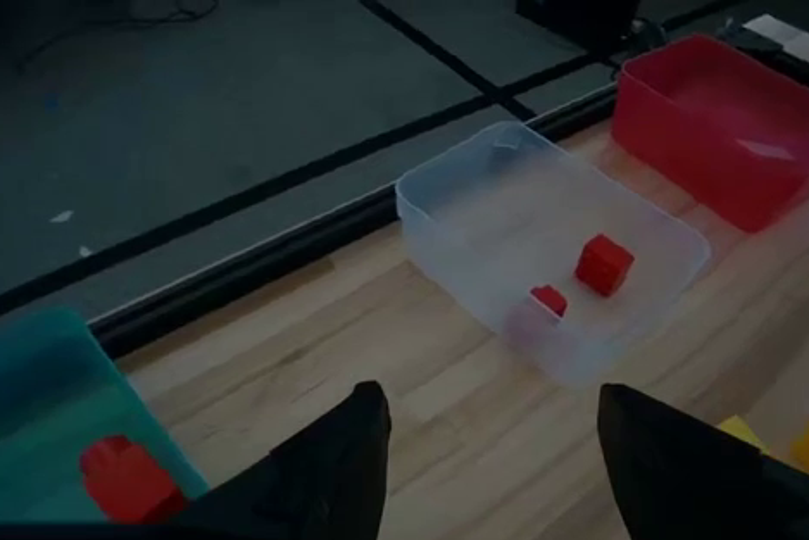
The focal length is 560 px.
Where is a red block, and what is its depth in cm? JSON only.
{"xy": [604, 264], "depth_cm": 39.2}
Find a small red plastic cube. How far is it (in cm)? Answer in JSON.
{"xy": [131, 489], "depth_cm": 27.5}
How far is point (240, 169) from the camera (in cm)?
173.9
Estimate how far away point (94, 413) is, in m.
0.332
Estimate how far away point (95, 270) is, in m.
1.475
